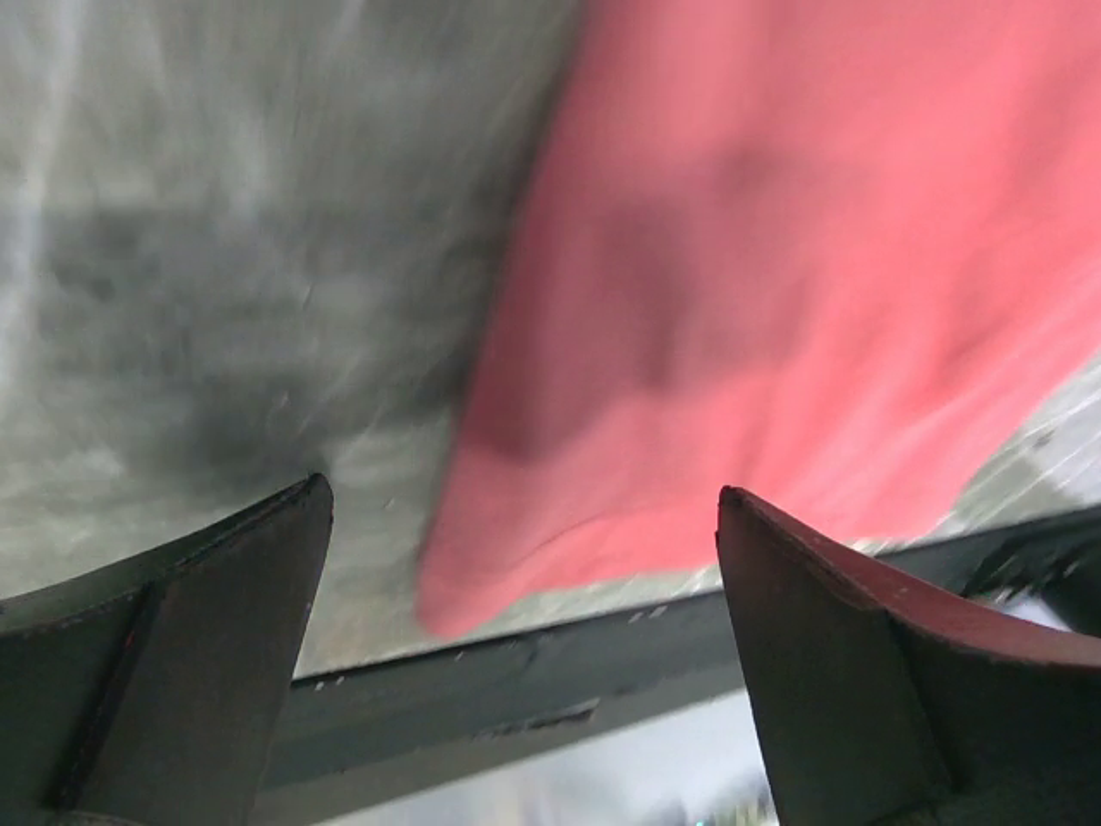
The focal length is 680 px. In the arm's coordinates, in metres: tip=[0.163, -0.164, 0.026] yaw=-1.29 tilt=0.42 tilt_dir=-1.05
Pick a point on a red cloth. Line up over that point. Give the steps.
Red cloth: at (800, 279)
Where the gripper would land: (498, 451)
Error right in the picture ≈ 0.078 m
Error up in the picture ≈ 0.029 m
Picture right, in the arm's axes = (cos(yaw), sin(yaw)) = (cos(-1.29), sin(-1.29)) = (0.277, -0.961)
Picture up, in the arm's axes = (-sin(yaw), cos(yaw)) = (0.961, 0.277)
Move = error right × picture right + error up × picture up = 0.078 × (0.277, -0.961) + 0.029 × (0.961, 0.277) = (0.049, -0.067) m
New position = tip + move = (0.163, -0.164) + (0.049, -0.067) = (0.212, -0.231) m
Length of the move = √(0.049² + (-0.067)²) = 0.083 m
Lined up before the move (within 0.02 m)? 0.083 ≥ 0.02, so no
